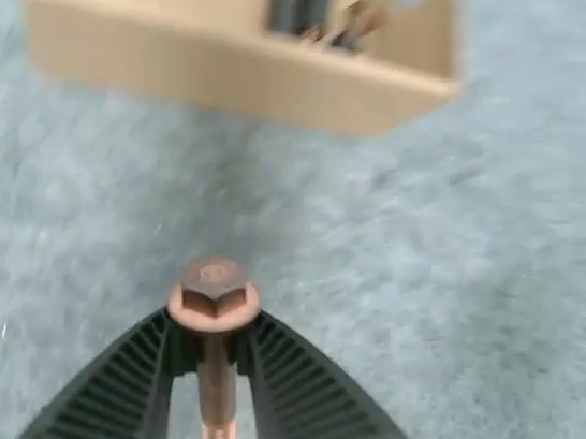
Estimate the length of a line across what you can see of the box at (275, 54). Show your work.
Physical size ≈ 19.5 cm
Edge pixels: (30, 54), (455, 54)
Apparent size = 455 - 30 = 425 px
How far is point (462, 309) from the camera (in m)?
0.298
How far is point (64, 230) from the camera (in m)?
0.222
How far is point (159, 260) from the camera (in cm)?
23.6
